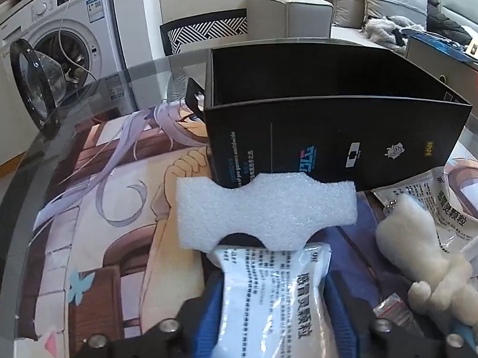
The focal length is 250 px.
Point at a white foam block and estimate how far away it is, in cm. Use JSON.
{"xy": [282, 208], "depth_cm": 13.0}
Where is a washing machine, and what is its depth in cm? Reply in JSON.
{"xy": [99, 45], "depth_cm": 66.7}
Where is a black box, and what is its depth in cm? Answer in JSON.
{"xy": [332, 112], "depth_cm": 11.7}
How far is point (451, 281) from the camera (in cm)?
9.2
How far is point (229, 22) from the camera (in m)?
1.21
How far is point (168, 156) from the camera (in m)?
0.20
